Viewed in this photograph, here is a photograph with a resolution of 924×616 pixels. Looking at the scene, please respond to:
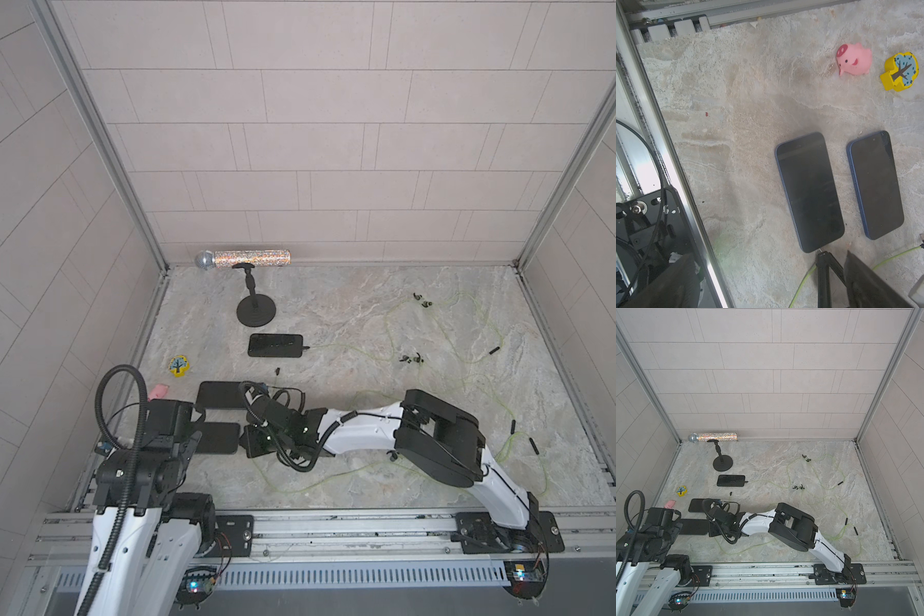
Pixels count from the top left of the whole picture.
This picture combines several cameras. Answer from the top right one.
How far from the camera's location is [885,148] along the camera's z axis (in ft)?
0.817

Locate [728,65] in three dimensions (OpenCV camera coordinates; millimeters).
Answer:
(-49, -96, 207)

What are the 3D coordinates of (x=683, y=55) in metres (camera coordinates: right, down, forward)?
(-0.096, -0.101, 0.194)

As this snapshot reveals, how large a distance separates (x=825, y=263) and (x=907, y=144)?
0.212 meters

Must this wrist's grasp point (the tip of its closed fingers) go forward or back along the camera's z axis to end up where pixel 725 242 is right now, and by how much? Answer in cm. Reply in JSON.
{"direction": "forward", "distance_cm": 11.3}

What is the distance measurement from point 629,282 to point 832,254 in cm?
23.6

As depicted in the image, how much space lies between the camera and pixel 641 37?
0.608 ft

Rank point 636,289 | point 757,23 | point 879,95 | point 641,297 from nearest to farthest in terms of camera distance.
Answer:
point 641,297 → point 636,289 → point 757,23 → point 879,95

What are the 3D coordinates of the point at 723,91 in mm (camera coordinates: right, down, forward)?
(-54, -68, 205)

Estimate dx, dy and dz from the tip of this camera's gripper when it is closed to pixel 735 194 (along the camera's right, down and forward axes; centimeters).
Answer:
(-4.2, -0.7, 11.6)

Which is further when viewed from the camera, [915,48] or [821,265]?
[915,48]

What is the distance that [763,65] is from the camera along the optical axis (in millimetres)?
216

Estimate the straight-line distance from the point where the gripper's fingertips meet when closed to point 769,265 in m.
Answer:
0.151

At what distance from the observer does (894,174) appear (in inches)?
9.95

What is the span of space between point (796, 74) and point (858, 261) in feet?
0.674

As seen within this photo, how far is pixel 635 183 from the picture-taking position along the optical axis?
7.33 inches

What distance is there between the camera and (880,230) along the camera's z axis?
25.2 cm

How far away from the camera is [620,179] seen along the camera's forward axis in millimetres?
179

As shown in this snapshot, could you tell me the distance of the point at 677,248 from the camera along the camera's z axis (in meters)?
0.183

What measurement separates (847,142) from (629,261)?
28.1cm

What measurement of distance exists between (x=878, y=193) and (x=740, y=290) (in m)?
0.226

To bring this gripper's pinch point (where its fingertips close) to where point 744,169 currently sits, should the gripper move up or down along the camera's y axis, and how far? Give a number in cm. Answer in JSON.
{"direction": "up", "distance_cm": 3.6}

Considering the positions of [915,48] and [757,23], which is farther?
[915,48]

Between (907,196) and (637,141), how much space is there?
378 millimetres

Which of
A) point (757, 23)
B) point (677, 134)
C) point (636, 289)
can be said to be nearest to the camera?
point (636, 289)

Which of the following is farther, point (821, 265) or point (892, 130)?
point (892, 130)

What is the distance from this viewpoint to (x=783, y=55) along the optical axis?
0.222m
